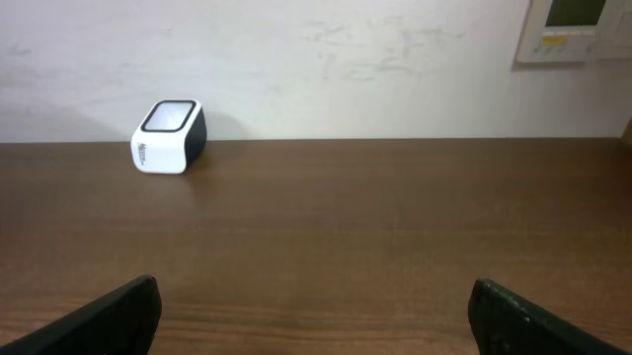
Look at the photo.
- estimated 3D distance, the point at x=530, y=290 to the white wall panel at x=578, y=30: 483 mm.
- distance the point at x=234, y=214 to the scanner box at x=169, y=136: 182 mm.
- point-to-point distance the point at x=50, y=109–the point at x=326, y=174: 561 mm.
- camera depth of the white wall panel at x=578, y=30: 532 mm.
